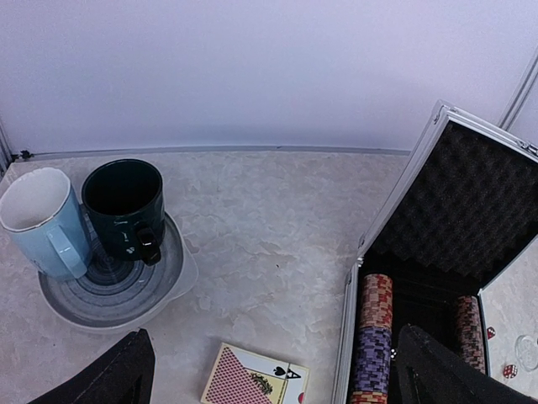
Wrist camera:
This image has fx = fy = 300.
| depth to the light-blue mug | 20.7 centimeters |
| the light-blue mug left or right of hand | Left |
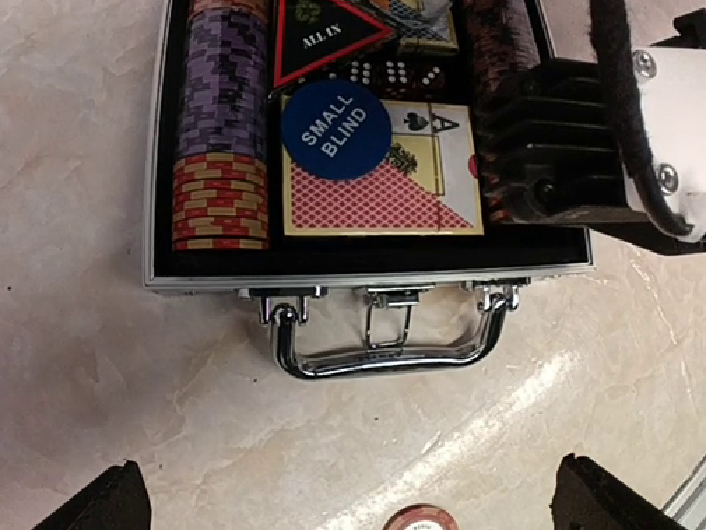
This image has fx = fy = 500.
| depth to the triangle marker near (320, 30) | 20.7 centimeters |
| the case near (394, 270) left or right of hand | Right |
